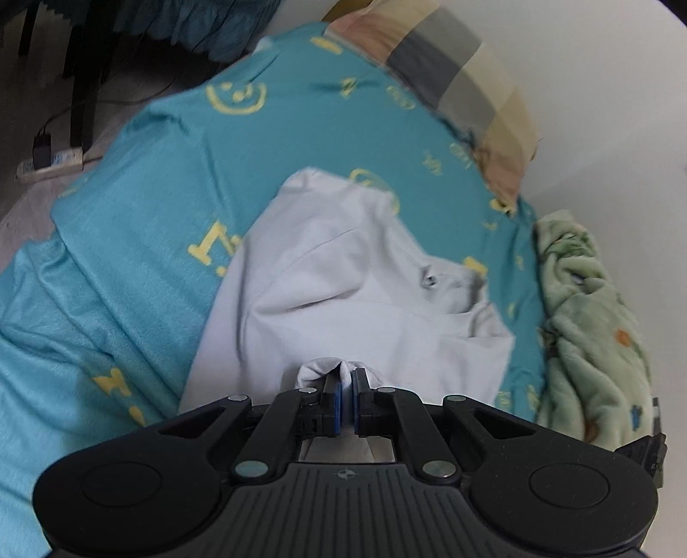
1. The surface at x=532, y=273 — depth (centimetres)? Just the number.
71.1
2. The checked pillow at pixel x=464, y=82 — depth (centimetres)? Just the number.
66.3
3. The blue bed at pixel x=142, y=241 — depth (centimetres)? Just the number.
17.1
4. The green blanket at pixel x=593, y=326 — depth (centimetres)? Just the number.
50.8
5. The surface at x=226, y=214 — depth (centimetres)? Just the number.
22.1
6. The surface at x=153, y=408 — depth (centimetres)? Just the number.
13.9
